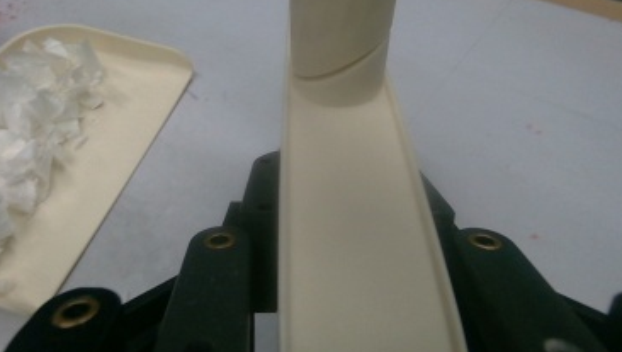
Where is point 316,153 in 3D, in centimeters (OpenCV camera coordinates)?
(0.1, -0.5, 9.2)

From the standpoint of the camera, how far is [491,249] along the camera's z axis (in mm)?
72

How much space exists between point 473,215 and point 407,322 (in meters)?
0.141

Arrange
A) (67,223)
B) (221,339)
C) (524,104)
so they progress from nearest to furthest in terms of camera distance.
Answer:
(221,339) < (67,223) < (524,104)

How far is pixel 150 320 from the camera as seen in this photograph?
0.222ft

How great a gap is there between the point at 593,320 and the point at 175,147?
197 millimetres

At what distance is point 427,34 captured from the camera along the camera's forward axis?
29.7 centimetres

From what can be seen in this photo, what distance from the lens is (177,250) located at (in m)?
0.169

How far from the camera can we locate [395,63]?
0.887 feet

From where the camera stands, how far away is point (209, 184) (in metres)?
0.194

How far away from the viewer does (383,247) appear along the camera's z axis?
7.3cm

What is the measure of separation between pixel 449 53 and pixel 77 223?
10.60 inches

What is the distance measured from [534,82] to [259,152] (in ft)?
0.657

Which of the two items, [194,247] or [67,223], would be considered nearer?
[194,247]

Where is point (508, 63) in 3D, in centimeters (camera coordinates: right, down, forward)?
(14.6, -8.3, 27.5)

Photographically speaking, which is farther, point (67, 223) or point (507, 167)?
point (507, 167)

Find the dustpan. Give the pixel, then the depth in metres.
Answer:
(119, 128), 0.219 metres

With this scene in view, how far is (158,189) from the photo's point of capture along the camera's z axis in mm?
191
